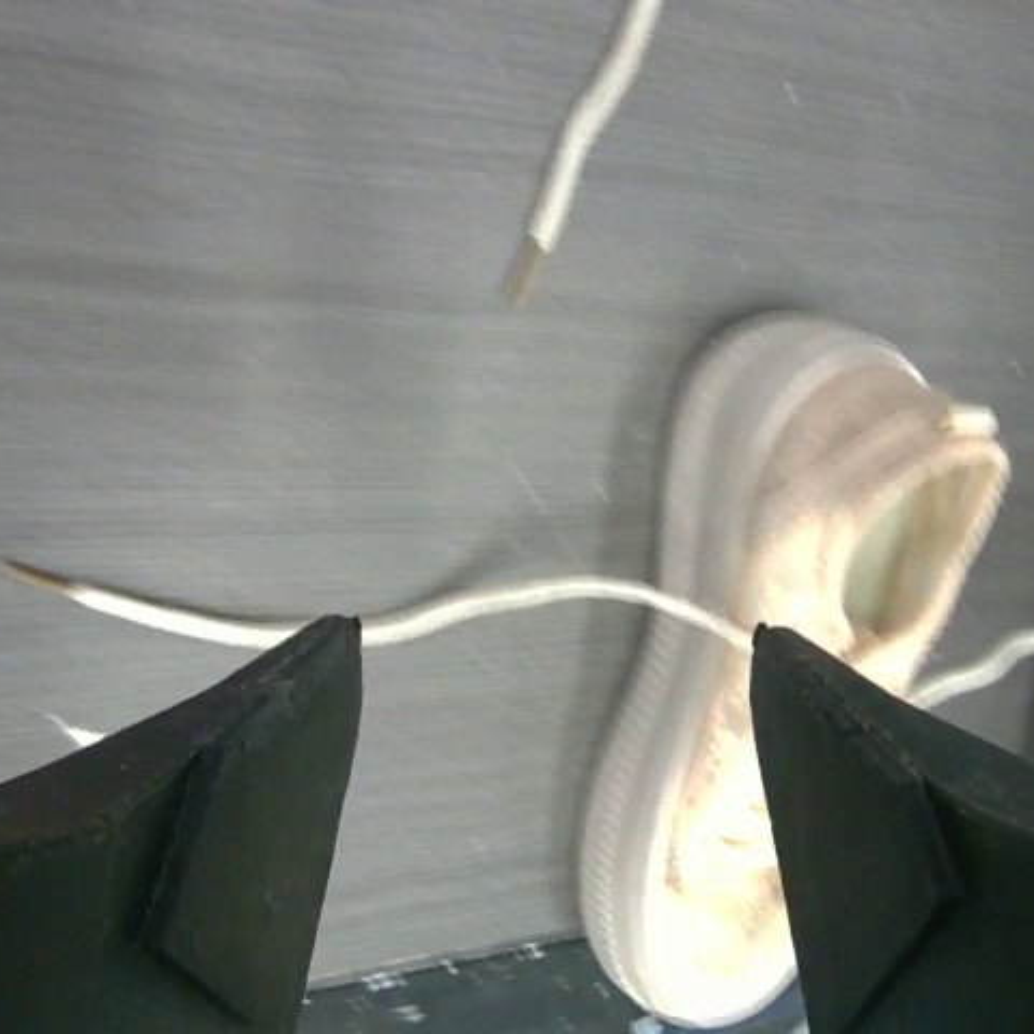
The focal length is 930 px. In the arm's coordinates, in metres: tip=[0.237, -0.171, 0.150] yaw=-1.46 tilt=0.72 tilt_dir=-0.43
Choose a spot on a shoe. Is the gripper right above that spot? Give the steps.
Shoe: pixel (839, 472)
Going straight down, the gripper lands at: (362, 470)
Offset right in the picture ~ 0.113 m
Offset up in the picture ~ 0.004 m
Picture right, in the arm's axes = (cos(yaw), sin(yaw)) = (cos(-1.46), sin(-1.46)) = (0.111, -0.994)
Picture up, in the arm's axes = (-sin(yaw), cos(yaw)) = (0.994, 0.111)
Move = offset right * picture right + offset up * picture up = 0.113 * (0.111, -0.994) + 0.004 * (0.994, 0.111) = (0.017, -0.112) m
Goal = tip + move = (0.237, -0.171) + (0.017, -0.112) = (0.254, -0.283) m
Length of the move = sqrt(0.017**2 + (-0.112)**2) = 0.113 m
Lined up (within 0.02 m)? 0.113 >= 0.02, so no
